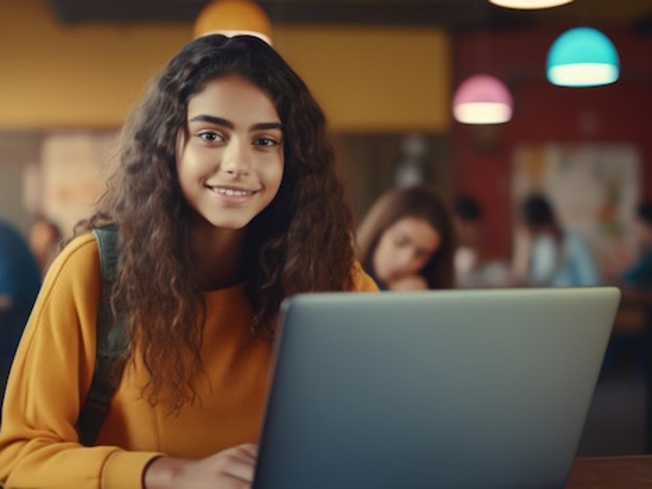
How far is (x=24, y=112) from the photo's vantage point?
8574mm

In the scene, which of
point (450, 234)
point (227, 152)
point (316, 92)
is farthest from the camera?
point (450, 234)

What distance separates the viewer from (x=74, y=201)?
8.57 m

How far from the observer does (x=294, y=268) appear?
5.03 feet

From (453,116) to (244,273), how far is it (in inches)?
304

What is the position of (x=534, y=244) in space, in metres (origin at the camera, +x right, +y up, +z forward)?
(1.30, 0.00, 6.42)

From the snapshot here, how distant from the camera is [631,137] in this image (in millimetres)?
9254

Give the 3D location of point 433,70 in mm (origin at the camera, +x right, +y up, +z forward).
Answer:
(942, 1519, 8952)

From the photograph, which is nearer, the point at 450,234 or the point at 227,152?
the point at 227,152

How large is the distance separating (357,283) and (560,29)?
7.91 meters

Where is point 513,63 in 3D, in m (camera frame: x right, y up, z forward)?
(1.66, 1.60, 9.08)

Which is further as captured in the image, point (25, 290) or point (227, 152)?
point (25, 290)

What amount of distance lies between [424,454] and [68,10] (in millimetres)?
7738

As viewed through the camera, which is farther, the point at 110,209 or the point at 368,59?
the point at 368,59

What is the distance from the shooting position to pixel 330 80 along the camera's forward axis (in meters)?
8.84

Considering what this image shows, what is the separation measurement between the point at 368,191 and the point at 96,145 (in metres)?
2.33

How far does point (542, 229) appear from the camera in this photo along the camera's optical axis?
639cm

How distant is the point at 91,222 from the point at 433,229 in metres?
1.82

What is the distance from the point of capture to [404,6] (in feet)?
28.1

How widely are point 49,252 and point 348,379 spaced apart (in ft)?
20.7

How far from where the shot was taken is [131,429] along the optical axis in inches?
54.5

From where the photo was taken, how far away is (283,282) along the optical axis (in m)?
1.52

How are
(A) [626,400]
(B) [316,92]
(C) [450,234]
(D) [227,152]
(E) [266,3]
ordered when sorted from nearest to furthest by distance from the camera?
(D) [227,152], (B) [316,92], (C) [450,234], (A) [626,400], (E) [266,3]
